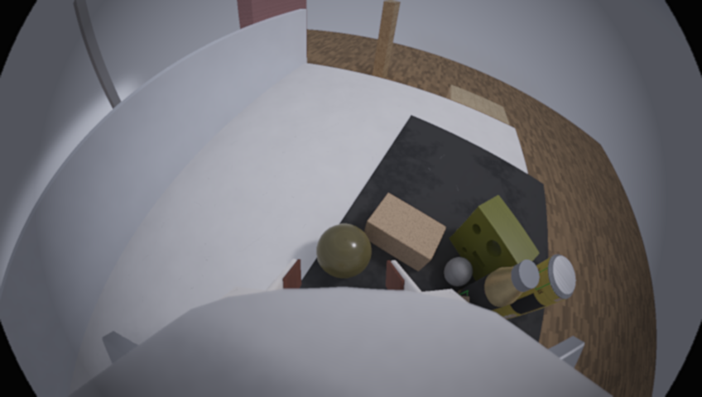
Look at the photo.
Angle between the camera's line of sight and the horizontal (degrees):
55
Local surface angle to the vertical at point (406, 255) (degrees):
0
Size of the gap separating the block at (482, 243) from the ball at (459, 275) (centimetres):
1.2
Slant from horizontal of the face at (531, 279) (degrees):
0
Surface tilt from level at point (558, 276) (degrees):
1
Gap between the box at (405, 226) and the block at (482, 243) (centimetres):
2.8
